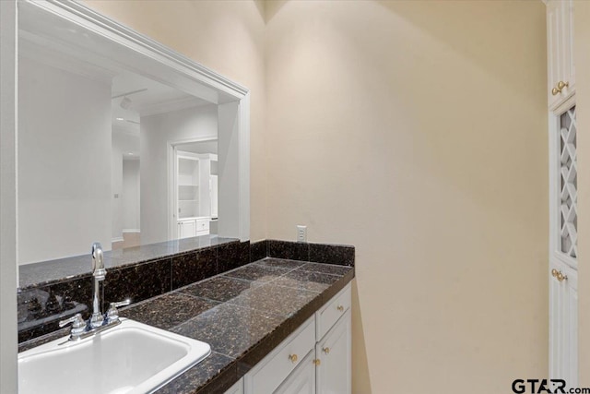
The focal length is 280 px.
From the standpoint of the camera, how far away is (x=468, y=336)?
64.7 inches

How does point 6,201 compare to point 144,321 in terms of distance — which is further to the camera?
point 144,321

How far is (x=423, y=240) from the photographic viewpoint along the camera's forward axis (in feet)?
5.72

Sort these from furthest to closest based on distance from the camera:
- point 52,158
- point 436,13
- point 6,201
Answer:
point 52,158 → point 436,13 → point 6,201

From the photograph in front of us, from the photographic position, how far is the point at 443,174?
1691 millimetres

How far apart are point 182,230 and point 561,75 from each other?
4.75 metres

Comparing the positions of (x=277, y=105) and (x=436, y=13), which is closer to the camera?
(x=436, y=13)

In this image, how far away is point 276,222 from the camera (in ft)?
7.18

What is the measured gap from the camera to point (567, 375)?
1.30m

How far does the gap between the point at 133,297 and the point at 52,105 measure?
2626 millimetres

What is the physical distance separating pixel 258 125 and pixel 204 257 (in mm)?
1041

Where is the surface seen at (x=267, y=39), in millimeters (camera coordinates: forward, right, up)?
(2201, -211, 1226)

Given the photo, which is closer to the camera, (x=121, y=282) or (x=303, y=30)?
(x=121, y=282)

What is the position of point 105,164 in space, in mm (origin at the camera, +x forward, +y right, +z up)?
(3189, -2134, 364)

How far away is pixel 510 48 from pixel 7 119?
6.80ft

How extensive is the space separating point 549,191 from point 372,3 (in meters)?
1.53

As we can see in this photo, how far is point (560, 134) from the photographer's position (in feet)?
4.64

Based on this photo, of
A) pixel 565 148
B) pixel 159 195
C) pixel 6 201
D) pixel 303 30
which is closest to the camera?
pixel 6 201

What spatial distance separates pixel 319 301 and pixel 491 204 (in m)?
1.12

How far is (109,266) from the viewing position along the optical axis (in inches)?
47.2

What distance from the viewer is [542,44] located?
149 cm

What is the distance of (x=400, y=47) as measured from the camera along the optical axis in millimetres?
1788

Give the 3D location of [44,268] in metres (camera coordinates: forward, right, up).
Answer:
(1.17, -1.03, -0.29)
